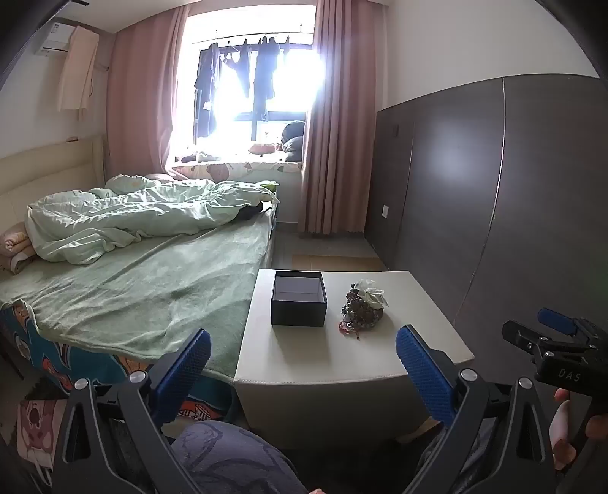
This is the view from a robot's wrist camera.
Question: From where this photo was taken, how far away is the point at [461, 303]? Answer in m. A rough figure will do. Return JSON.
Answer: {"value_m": 0.81}

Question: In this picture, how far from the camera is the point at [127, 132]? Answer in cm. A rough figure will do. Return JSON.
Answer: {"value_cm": 150}

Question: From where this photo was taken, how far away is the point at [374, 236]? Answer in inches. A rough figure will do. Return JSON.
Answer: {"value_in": 75}

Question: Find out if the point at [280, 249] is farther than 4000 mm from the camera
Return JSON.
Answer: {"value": false}

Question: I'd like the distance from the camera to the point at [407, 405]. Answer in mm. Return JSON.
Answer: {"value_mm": 378}

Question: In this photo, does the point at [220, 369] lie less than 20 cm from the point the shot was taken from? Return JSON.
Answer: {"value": false}

